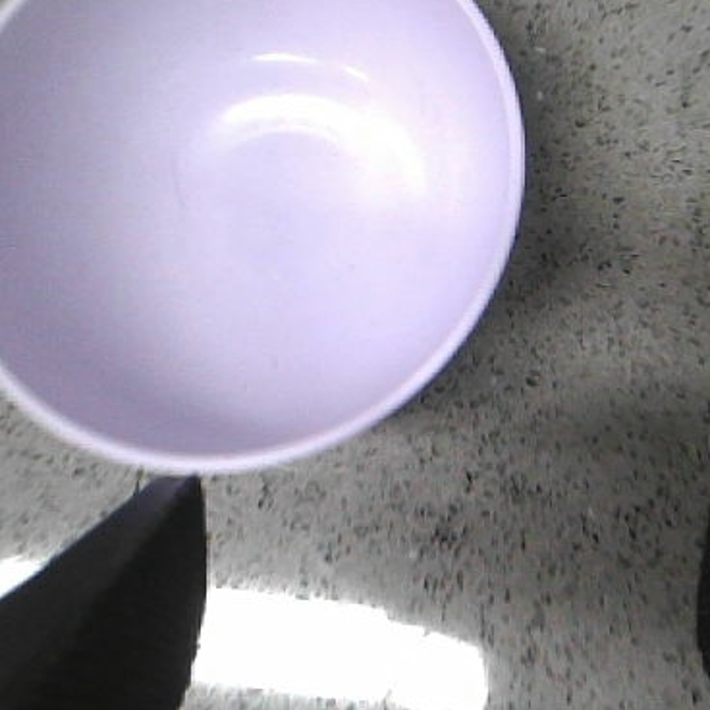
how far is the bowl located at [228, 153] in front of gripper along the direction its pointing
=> Roughly 0.166 meters.
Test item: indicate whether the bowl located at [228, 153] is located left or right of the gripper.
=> I'd say left.
